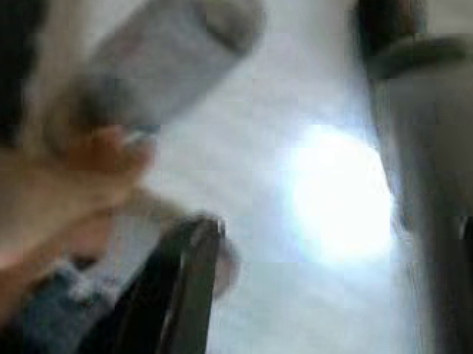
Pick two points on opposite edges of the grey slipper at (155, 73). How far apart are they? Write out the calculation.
True size: about 10.5 cm
Edges: (115, 31), (187, 107)
Size in the image = sqrt((187 - 115)^2 + (107 - 31)^2) = 105 px
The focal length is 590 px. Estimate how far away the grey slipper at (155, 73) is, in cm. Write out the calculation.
Depth = focal length * true size / size in the image = 590 * 10.5 / 105 = 59.0 cm
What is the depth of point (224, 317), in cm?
69.3
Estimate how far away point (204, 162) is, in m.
0.638
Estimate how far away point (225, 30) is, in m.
0.589
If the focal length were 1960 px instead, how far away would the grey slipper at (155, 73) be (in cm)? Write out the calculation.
Depth = focal length * true size / size in the image = 1960 * 10.5 / 105 = 196.0 cm
